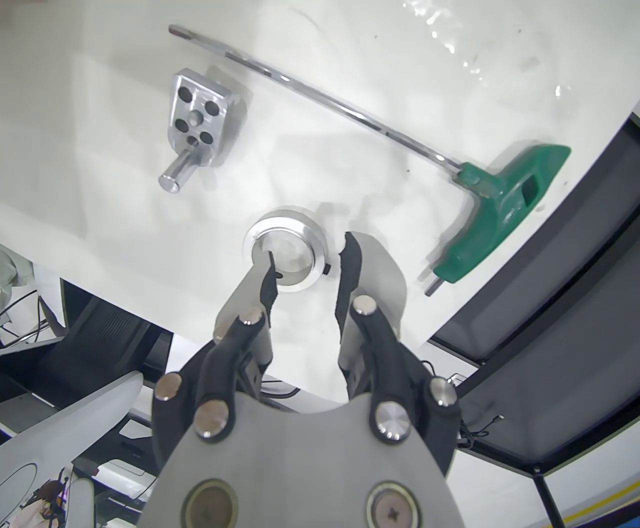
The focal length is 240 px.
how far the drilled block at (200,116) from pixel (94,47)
8.0 cm

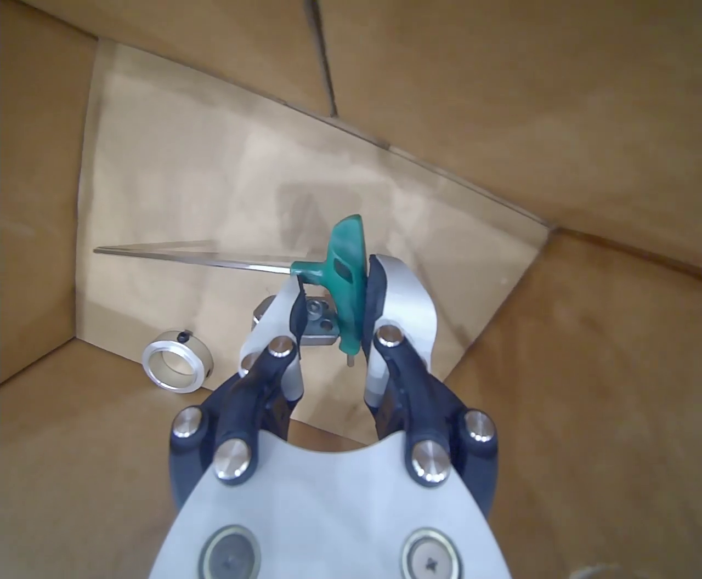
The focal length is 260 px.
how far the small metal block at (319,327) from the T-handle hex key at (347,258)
3.8 cm

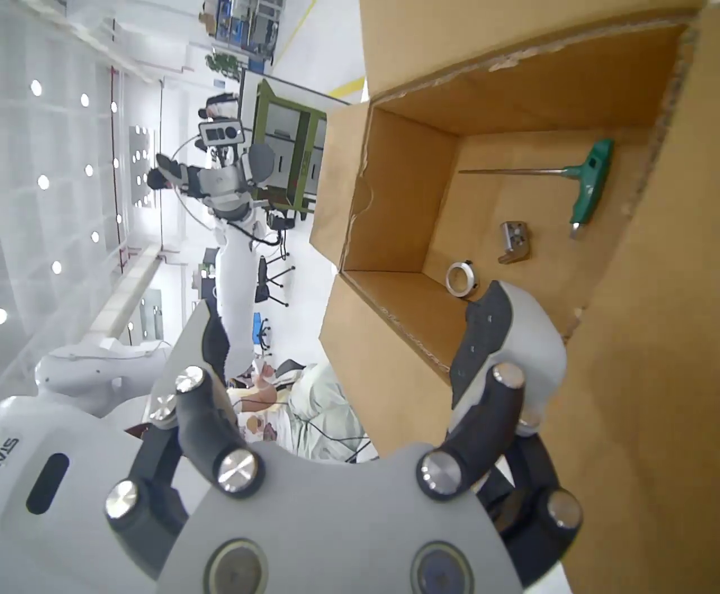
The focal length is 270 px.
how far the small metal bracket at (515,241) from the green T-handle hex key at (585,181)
8.7 cm

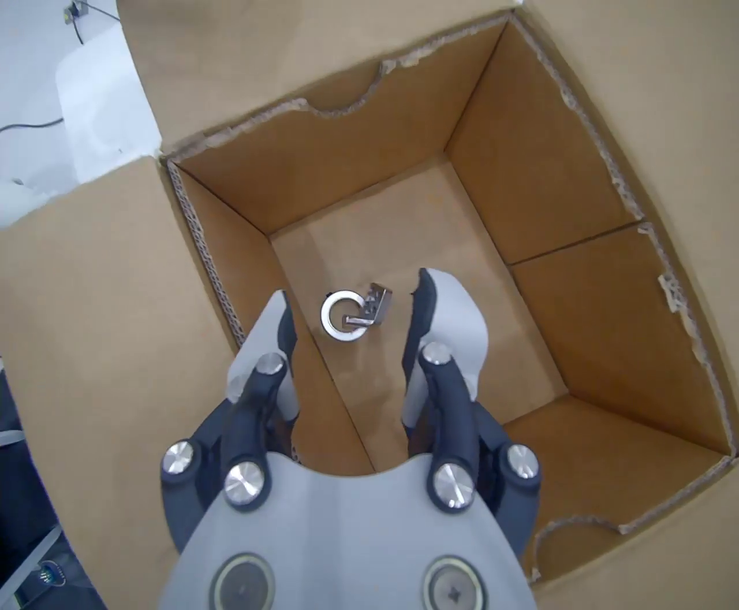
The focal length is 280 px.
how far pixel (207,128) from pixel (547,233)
24.4 cm

